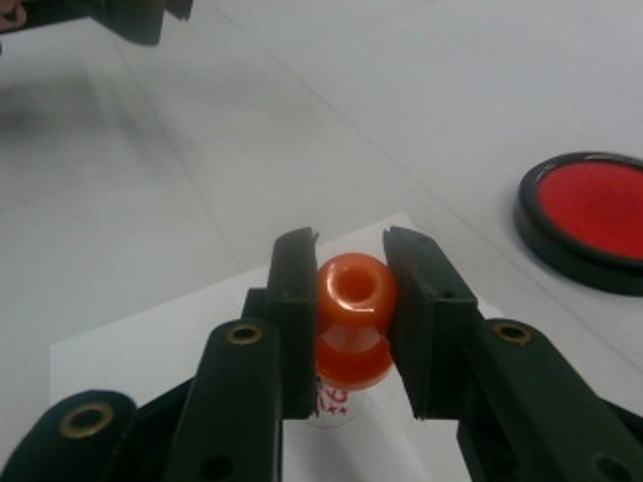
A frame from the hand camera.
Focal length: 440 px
Which of pixel (x=599, y=201) and pixel (x=47, y=398) is at the front, depth-wise? Tell me briefly.
Pixel (x=47, y=398), I think.

What's the depth to pixel (x=87, y=75)? Tell me briefly.
I'd say 306 millimeters.

Between pixel (x=481, y=256) and pixel (x=593, y=336), which is further from where the shot was taken? Tell me briefly.
That's pixel (x=481, y=256).

Work out how far pixel (x=87, y=75) is from pixel (x=25, y=59). Tell me briefly.
roughly 72 millimeters

